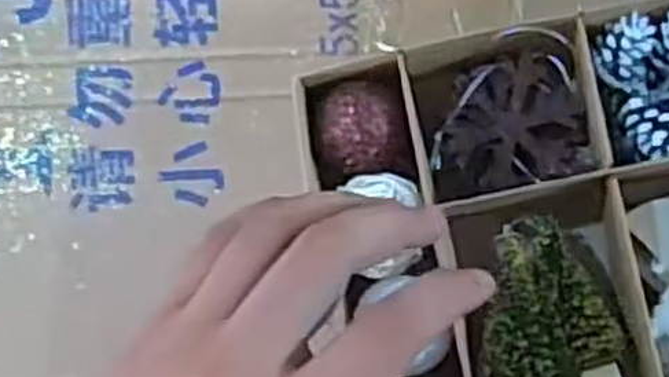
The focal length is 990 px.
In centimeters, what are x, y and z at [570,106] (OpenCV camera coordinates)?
(9.5, -3.3, 39.1)

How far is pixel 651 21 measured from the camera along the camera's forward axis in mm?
374

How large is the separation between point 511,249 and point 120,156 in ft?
0.85

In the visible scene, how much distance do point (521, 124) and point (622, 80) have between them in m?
0.04

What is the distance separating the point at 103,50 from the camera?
565 mm

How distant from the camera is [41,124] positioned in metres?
0.56

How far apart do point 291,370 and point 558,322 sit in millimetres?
134

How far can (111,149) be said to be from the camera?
55.6cm

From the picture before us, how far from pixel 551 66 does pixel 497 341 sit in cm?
11.2

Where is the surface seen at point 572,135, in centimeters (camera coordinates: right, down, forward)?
(9.6, -2.2, 39.3)

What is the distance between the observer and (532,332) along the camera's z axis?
1.215 feet

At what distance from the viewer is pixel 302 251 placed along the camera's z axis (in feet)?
0.96

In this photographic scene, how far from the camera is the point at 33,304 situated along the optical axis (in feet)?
1.78

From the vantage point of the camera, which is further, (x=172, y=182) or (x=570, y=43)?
(x=172, y=182)

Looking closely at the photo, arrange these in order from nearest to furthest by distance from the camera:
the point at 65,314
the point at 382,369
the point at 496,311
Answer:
1. the point at 382,369
2. the point at 496,311
3. the point at 65,314

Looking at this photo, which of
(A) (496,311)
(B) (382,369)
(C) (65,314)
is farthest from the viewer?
(C) (65,314)

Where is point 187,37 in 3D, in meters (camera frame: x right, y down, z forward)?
(-0.080, -0.083, 0.560)

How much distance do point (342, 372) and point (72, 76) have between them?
34.0cm

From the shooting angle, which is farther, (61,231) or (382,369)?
(61,231)

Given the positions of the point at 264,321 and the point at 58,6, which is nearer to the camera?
the point at 264,321

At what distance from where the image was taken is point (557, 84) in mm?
391

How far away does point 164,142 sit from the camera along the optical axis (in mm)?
556

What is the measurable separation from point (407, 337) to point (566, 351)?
0.11 m
